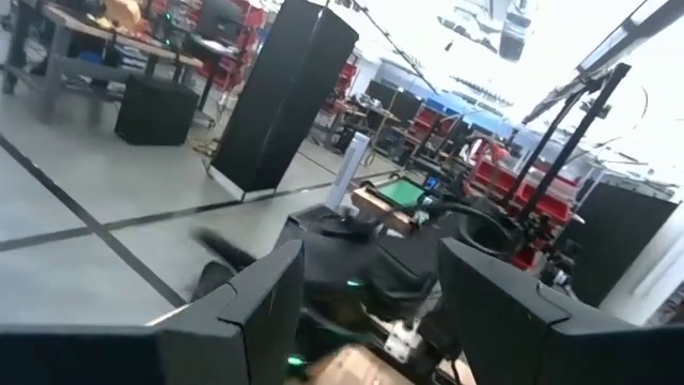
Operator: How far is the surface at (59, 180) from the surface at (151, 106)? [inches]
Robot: 45.3
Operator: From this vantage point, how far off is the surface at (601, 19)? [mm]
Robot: 3350
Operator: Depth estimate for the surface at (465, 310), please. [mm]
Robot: 87
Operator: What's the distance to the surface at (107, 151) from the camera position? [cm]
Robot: 285.0
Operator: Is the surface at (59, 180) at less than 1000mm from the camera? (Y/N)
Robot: N.
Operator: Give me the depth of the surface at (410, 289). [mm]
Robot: 319
